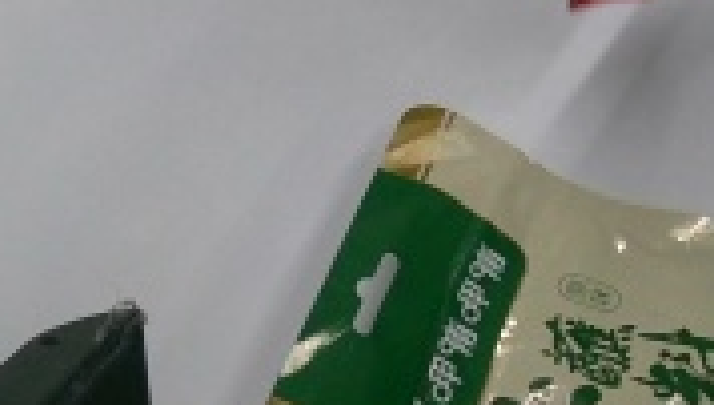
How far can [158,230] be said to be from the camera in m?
0.27

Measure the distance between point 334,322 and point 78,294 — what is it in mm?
92

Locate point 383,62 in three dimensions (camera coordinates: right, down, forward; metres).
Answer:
(0.009, -0.046, 0.298)

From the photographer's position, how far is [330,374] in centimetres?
20.1

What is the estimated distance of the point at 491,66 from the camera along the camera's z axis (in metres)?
0.29

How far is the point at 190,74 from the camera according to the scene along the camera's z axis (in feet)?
1.00

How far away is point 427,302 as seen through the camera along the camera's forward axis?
0.725 ft

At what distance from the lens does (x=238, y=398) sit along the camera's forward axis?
0.761 feet

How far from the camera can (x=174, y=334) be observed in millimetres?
247

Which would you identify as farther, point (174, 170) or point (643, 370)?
point (174, 170)

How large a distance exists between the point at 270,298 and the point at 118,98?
0.10 m

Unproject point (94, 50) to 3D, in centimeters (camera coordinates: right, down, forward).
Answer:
(-9.2, -5.3, 31.9)

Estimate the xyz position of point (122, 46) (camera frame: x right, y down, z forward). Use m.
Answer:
(-0.082, -0.054, 0.319)

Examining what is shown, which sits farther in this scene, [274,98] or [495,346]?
[274,98]

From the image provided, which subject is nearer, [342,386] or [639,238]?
[342,386]

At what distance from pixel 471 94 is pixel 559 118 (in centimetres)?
3.0

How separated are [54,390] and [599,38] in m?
0.25

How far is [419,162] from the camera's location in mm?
238

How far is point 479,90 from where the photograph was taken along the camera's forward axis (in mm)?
285

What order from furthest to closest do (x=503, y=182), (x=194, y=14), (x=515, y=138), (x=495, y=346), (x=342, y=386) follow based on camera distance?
1. (x=194, y=14)
2. (x=515, y=138)
3. (x=503, y=182)
4. (x=495, y=346)
5. (x=342, y=386)

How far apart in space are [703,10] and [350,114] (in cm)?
12.3

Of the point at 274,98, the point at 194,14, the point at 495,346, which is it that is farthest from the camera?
the point at 194,14

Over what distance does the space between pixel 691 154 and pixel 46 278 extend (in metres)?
0.20
